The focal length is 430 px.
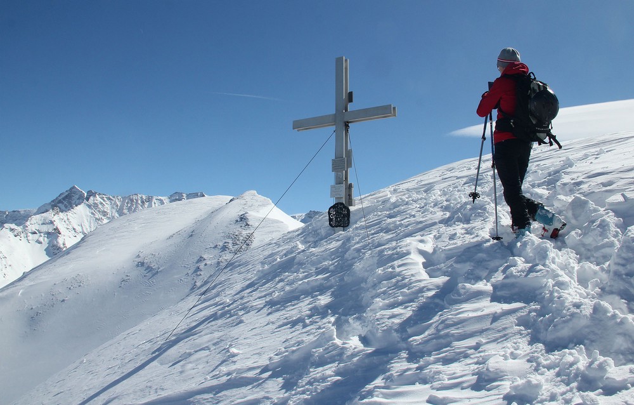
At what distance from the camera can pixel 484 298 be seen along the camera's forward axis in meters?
4.04

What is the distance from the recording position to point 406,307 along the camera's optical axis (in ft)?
14.4

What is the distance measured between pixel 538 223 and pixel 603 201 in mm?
794

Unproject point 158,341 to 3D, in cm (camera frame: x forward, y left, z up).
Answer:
(719, 267, -233)

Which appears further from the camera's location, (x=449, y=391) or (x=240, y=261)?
(x=240, y=261)

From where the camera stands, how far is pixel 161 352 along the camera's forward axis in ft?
20.9

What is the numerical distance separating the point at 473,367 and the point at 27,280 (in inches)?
976

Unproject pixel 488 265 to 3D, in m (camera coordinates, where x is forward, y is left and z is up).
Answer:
(4.61, -1.85, -0.68)

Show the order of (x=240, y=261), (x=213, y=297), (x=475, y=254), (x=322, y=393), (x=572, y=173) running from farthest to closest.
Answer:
(x=240, y=261) → (x=213, y=297) → (x=572, y=173) → (x=475, y=254) → (x=322, y=393)

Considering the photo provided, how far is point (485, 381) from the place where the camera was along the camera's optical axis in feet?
9.84

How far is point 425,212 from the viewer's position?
7.78 meters

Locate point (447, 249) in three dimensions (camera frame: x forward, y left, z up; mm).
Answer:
(5371, -1640, -594)

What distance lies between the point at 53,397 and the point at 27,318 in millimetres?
12590

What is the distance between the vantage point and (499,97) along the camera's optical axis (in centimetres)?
493

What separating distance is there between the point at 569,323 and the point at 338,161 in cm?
665

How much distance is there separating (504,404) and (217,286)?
25.8ft

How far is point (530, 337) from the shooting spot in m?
3.31

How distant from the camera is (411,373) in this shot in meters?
3.35

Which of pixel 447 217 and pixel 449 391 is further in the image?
pixel 447 217

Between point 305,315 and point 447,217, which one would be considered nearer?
point 305,315

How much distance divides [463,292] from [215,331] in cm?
371

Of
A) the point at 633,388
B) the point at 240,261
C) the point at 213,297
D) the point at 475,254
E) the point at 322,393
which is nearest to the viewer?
the point at 633,388

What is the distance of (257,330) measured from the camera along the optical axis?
18.4ft
